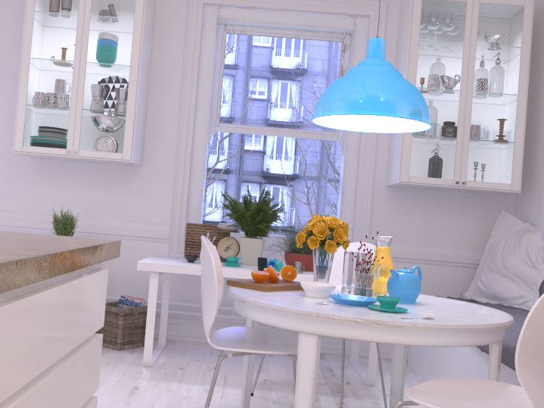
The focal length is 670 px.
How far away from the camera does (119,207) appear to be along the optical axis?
488cm

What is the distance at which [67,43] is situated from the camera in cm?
450

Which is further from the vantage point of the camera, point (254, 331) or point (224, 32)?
point (224, 32)

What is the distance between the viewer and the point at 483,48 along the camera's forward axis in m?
4.58

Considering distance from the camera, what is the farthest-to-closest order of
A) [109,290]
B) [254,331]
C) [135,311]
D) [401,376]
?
[109,290] → [135,311] → [401,376] → [254,331]

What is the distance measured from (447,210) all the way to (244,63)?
1858mm

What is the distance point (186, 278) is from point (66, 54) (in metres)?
1.78

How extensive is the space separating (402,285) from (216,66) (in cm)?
284

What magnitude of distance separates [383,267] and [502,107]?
2.11m

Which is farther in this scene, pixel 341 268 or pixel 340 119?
pixel 341 268

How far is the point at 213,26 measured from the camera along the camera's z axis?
4.96 metres

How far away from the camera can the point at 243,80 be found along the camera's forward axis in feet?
16.7

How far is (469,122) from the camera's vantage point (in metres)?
4.57

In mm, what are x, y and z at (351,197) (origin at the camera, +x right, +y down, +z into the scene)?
(583, -45, 4974)

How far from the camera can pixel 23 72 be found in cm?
449

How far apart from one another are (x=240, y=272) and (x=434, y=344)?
5.82 feet

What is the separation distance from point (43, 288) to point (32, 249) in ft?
0.27

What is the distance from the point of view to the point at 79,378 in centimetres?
146

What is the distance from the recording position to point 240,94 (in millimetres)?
5075

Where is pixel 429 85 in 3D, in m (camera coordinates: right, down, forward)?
(1.06, -0.80, 4.57)

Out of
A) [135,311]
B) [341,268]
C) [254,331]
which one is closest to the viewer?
[254,331]

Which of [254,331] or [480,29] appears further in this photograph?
[480,29]

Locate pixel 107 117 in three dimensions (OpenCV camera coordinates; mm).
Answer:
(-1113, -585, 4500)
